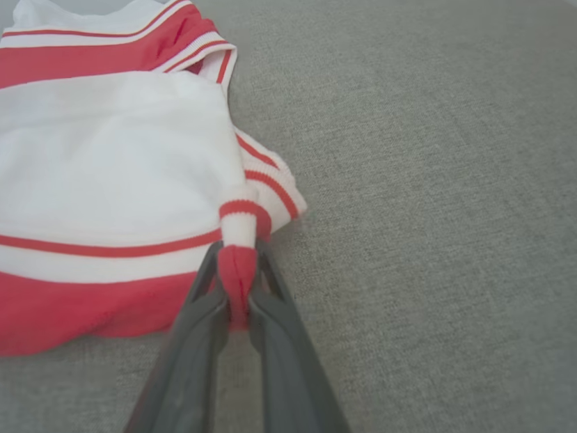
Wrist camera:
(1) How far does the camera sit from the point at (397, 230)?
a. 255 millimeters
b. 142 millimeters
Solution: b.
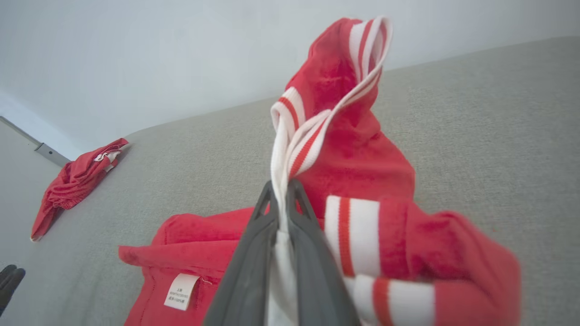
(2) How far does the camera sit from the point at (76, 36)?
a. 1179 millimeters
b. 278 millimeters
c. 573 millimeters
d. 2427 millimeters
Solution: c.
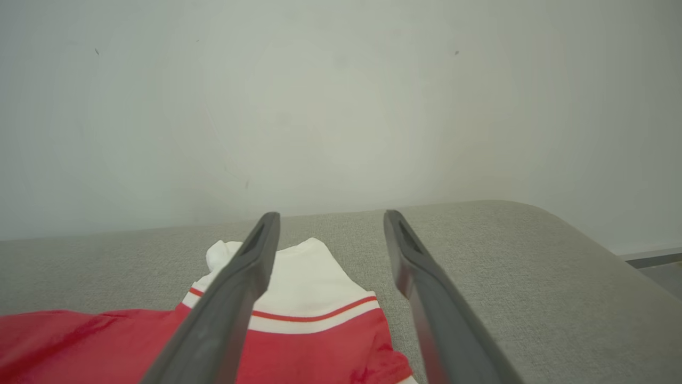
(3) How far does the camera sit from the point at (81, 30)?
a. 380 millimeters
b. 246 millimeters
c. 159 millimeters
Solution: a.
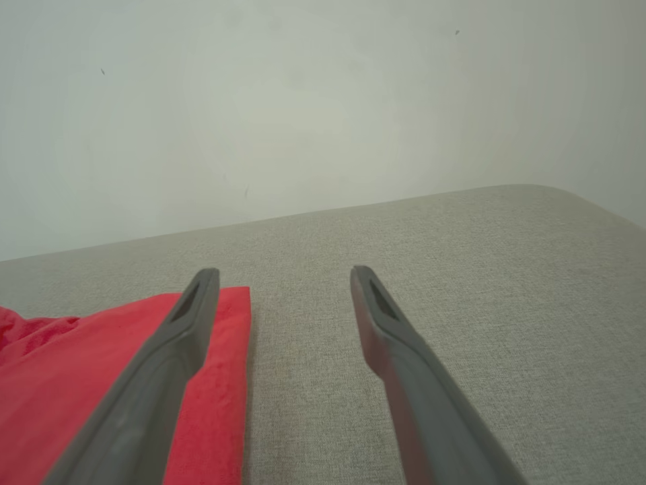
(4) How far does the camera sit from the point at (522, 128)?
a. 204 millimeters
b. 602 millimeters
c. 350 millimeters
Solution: b.
